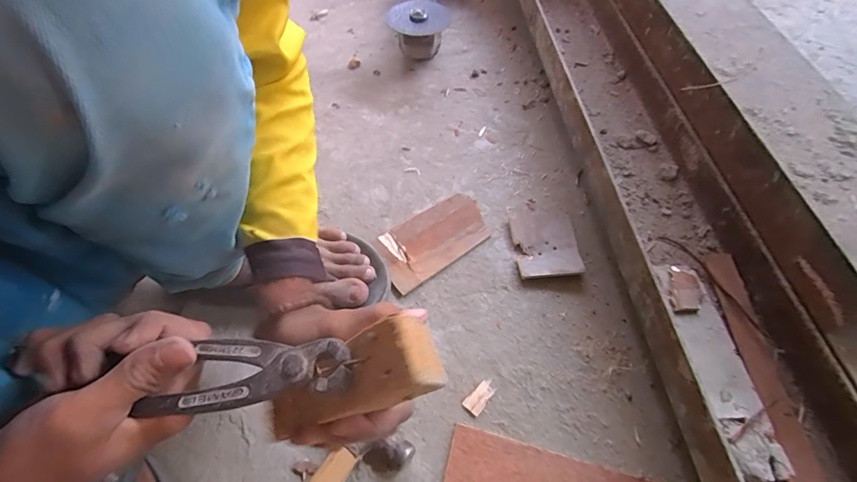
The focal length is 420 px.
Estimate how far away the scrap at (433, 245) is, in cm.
53.1
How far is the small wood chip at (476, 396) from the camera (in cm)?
42.7
